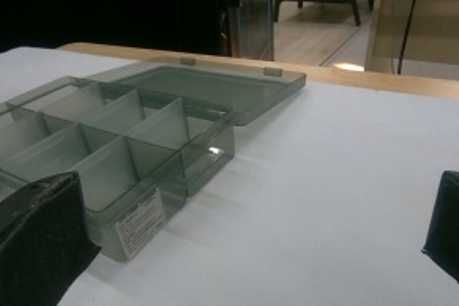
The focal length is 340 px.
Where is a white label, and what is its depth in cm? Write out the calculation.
Location: (141, 224)
Edges: (121, 241), (161, 207)
Size in pixels = √((161 − 121)² + (241 − 207)²) = 52 px
Real size ≈ 3.1 cm
Distance from the camera = focal length × real size ÷ size in pixels = 340 × 3.1 ÷ 52 = 20.3 cm
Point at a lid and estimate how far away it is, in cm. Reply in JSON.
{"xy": [248, 89], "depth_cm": 37.7}
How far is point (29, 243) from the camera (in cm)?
6.7
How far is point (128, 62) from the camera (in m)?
0.485
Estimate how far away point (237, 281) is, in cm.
18.2
